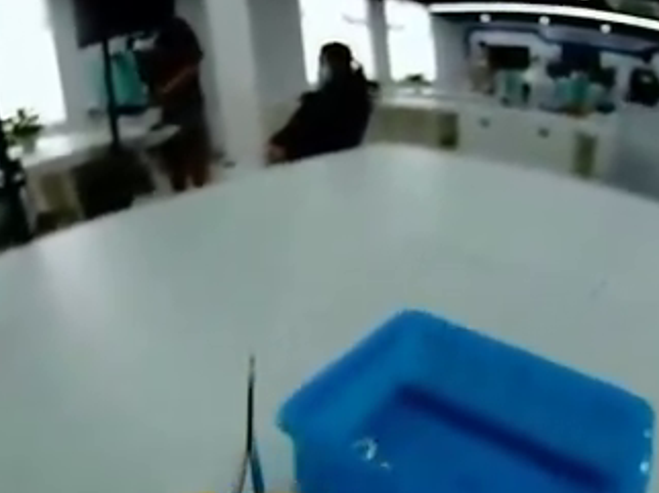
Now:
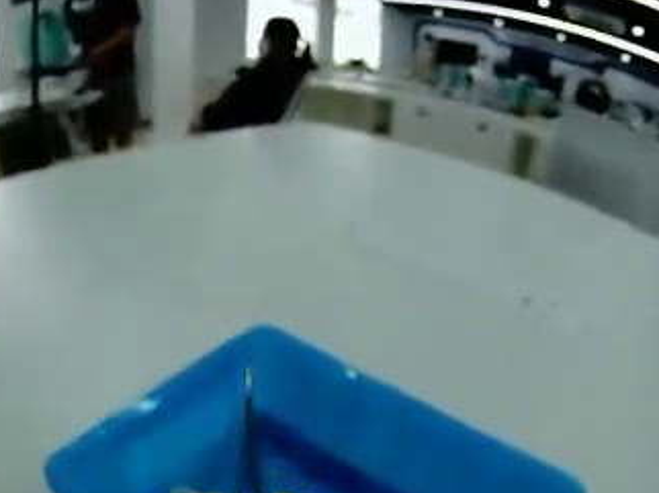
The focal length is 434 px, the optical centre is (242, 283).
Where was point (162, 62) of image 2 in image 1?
[227, 93]
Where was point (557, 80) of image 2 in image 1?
[608, 73]
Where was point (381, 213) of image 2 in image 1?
[467, 224]
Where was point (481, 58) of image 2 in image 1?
[534, 59]
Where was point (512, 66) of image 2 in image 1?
[564, 64]
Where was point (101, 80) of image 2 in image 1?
[175, 116]
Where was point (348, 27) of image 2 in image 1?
[402, 42]
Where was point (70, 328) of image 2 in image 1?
[227, 333]
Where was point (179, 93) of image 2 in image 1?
[247, 123]
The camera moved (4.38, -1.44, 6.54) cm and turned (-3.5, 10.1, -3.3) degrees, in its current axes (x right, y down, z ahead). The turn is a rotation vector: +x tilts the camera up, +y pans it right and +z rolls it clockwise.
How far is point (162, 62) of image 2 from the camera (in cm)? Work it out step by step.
Match in image 1: (227, 93)
Lens distortion: too large to triangulate
Depth by eye ≈ 380.2 cm
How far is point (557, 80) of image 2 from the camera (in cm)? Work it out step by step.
Match in image 1: (608, 73)
Lens distortion: too large to triangulate
Depth by eye ≈ 372.5 cm
